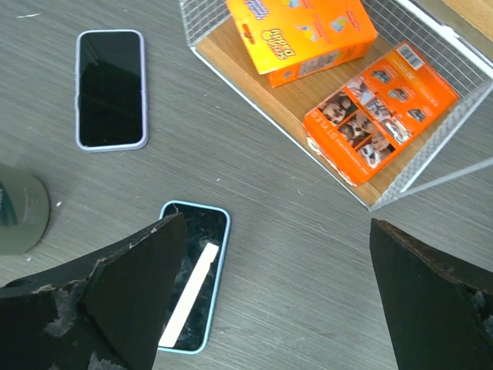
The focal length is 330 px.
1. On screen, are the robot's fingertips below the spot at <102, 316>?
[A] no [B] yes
A
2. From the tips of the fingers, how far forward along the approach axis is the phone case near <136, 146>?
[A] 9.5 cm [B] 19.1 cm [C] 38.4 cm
B
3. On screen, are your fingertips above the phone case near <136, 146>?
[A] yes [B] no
B
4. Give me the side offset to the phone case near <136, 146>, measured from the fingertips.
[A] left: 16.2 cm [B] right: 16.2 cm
A
